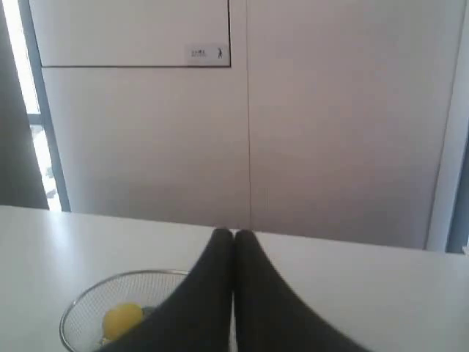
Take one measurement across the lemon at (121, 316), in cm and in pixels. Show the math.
Physical size ~ 6.8 cm
Endpoints: (103, 331), (138, 305)
Size in pixels = sqrt((138 - 103)**2 + (331 - 305)**2) = 44 px
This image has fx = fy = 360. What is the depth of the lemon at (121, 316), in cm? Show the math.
Depth = focal length * physical size / size in pixels = 360 * 6.8 / 44 = 55.6 cm
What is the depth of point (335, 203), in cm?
115.9
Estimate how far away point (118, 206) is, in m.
1.413
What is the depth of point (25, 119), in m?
1.290
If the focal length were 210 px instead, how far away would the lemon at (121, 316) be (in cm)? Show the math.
Depth = focal length * physical size / size in pixels = 210 * 6.8 / 44 = 32.5 cm
